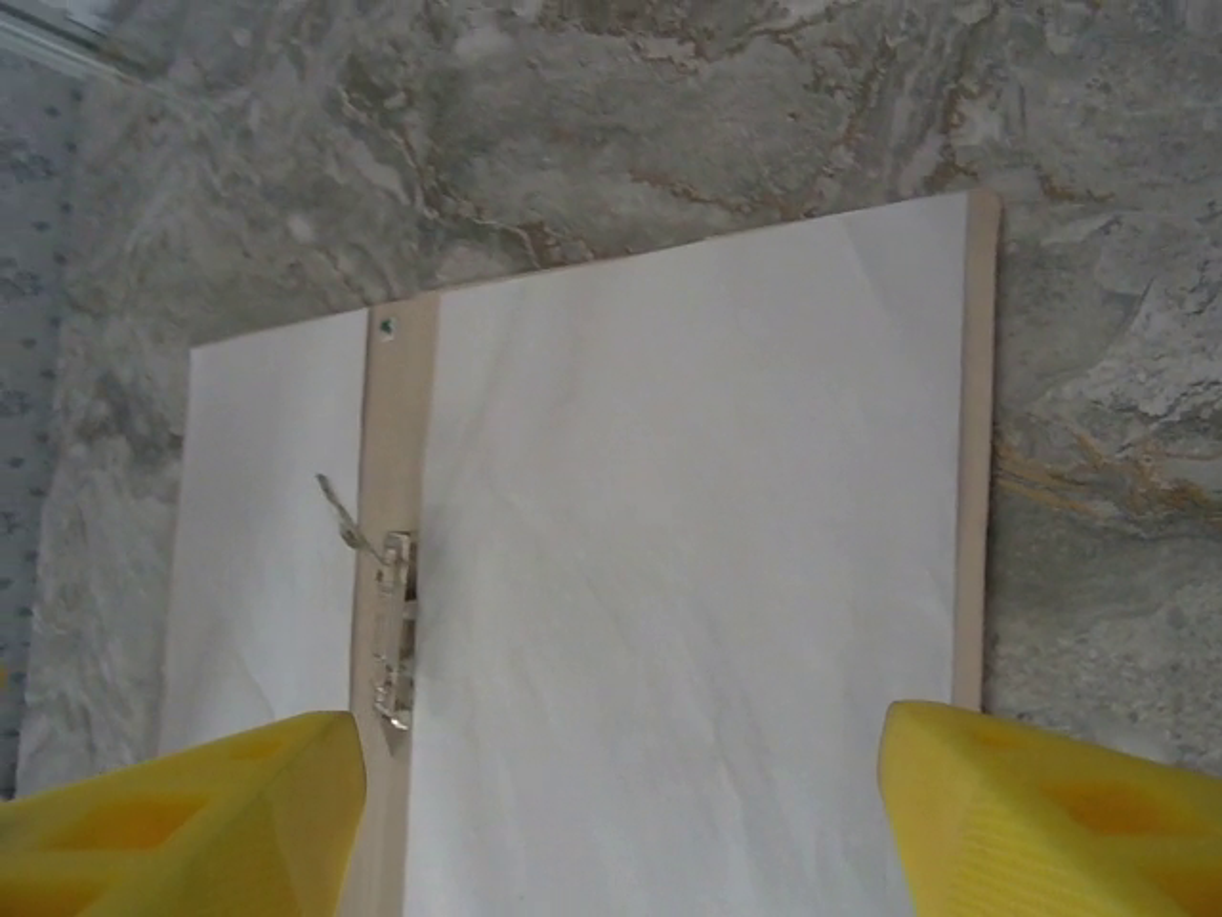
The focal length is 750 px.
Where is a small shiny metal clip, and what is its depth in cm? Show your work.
Position in the image: (396, 574)
Edges: (392, 724), (399, 531)
Size in pixels = sqrt((399 - 392)^2 + (724 - 531)^2) = 193 px
Real size: about 8.4 cm
Distance from the camera = focal length * real size / size in pixels = 750 * 8.4 / 193 = 32.6 cm
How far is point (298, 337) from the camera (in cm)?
40.5
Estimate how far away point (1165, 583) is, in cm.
16.2
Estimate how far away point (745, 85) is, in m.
0.24
